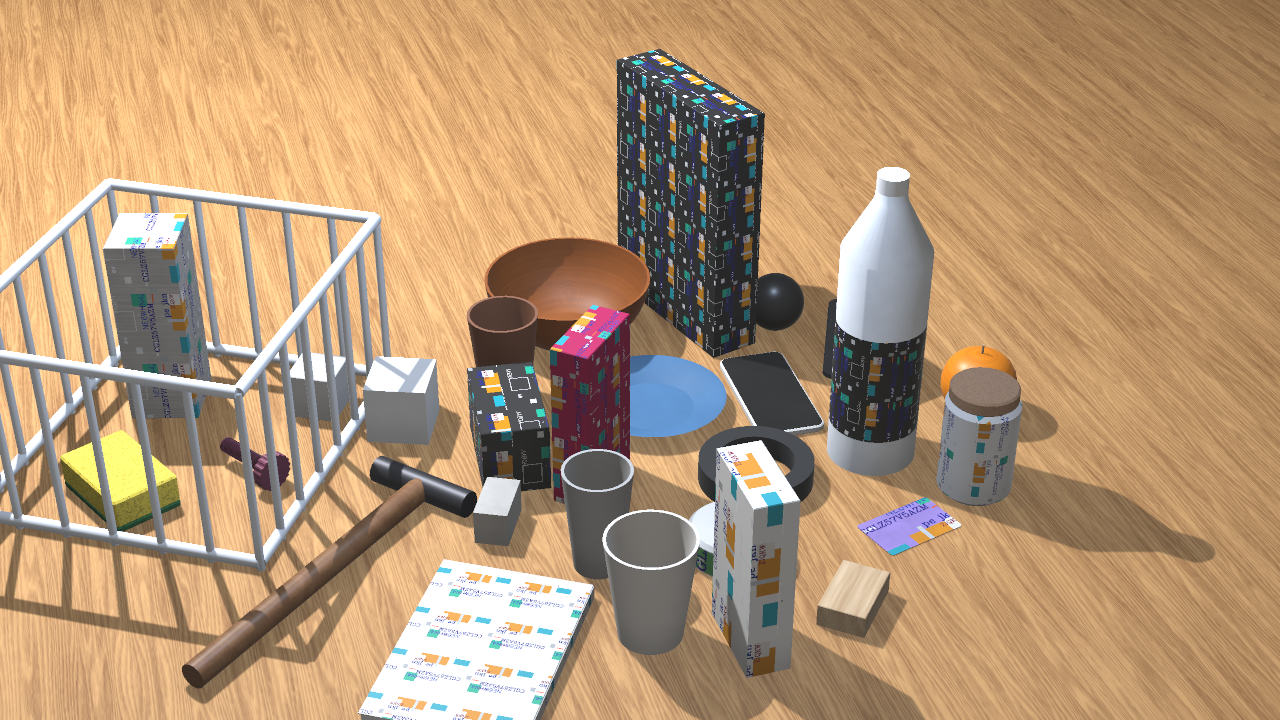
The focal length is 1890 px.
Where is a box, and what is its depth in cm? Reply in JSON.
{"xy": [509, 424], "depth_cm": 181.7}
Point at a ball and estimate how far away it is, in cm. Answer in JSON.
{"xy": [778, 301], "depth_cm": 206.0}
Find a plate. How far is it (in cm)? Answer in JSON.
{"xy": [672, 396], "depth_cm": 198.3}
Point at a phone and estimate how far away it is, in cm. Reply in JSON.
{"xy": [771, 393], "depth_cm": 198.1}
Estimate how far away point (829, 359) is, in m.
2.037
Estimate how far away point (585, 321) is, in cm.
178.1
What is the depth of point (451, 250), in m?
2.253
